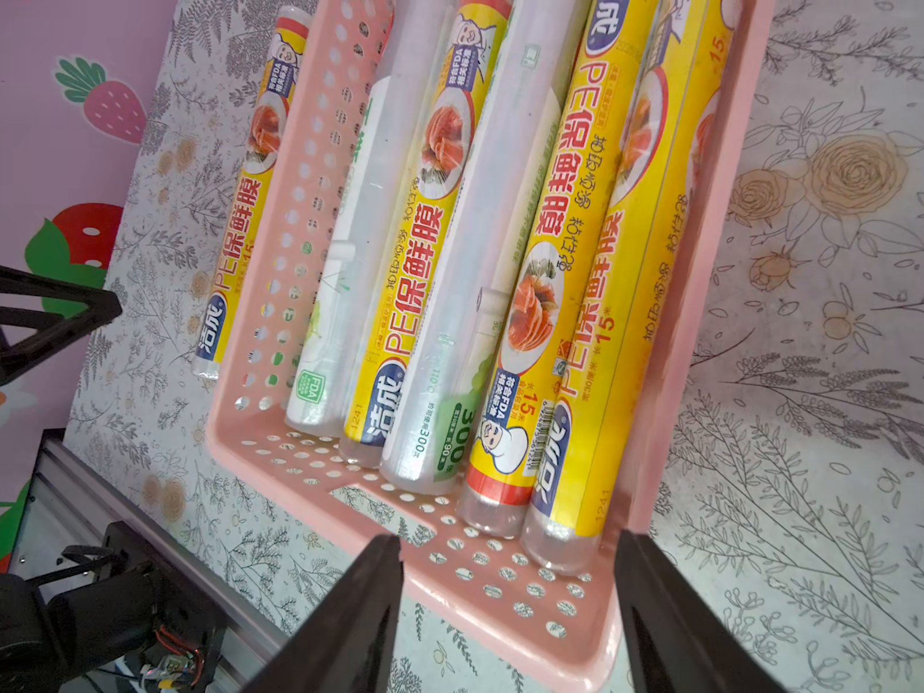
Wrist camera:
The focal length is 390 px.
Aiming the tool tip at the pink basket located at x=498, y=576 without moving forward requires 0.4 centimetres to the left and 8.9 centimetres down.
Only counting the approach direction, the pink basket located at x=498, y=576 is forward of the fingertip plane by 5.7 centimetres.
